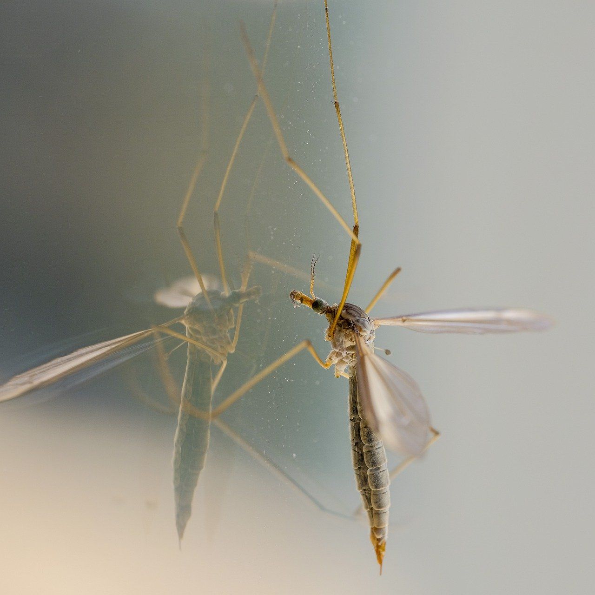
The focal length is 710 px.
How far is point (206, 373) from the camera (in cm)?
4.6
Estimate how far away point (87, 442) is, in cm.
4.5
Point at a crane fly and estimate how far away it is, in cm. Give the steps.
Pixel: (357, 358)
Opposite edges: (327, 8), (382, 562)
Size in pixels = sqrt((382 - 327)**2 + (562 - 8)**2) = 557 px
Actual size ~ 4.3 cm
Distance from the camera = focal length * actual size / size in pixels = 710 * 4.3 / 557 = 5.5 cm
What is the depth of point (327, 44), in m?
0.06
